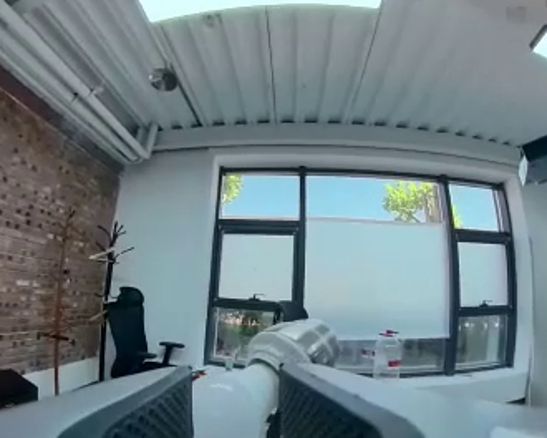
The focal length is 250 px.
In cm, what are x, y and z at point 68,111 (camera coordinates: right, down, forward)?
(-170.6, -97.9, 165.8)

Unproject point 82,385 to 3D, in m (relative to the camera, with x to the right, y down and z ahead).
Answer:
(-1.859, 1.636, 1.698)

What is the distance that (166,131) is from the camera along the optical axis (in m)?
2.67

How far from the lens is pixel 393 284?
2498mm

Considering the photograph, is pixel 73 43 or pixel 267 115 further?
pixel 267 115

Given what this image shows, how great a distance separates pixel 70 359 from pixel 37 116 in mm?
2184

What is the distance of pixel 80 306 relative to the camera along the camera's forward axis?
6.149 ft

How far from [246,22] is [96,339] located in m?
3.16

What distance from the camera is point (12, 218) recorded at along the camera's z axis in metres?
1.23

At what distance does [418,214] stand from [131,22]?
3.22 metres

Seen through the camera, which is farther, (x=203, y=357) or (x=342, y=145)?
(x=342, y=145)

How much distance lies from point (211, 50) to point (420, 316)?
3121 millimetres

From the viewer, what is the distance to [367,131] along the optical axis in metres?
2.56

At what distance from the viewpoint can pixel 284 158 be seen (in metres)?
2.71

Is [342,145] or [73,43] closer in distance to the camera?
[73,43]

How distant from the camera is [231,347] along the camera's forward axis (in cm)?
240.6

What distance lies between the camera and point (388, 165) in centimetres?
270.9
